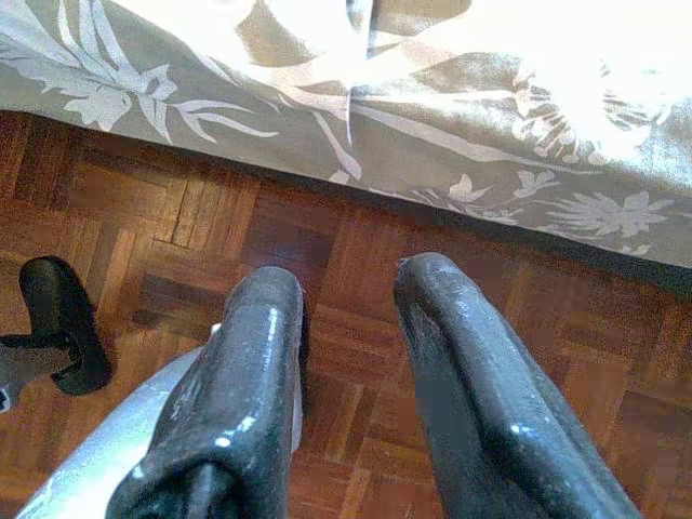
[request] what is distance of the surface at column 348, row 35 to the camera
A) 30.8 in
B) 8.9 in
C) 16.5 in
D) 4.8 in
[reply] B
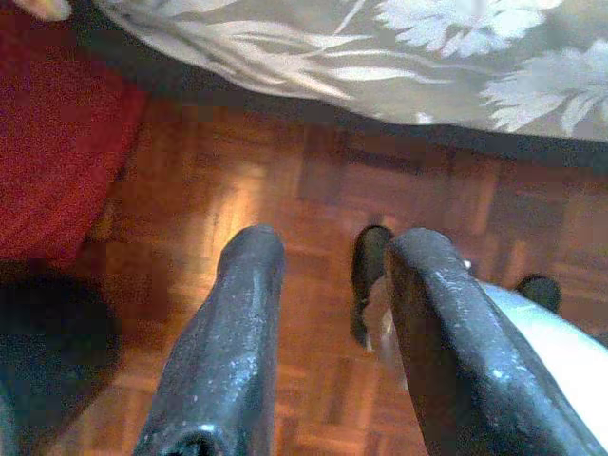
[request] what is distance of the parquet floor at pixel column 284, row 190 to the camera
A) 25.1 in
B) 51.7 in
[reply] A
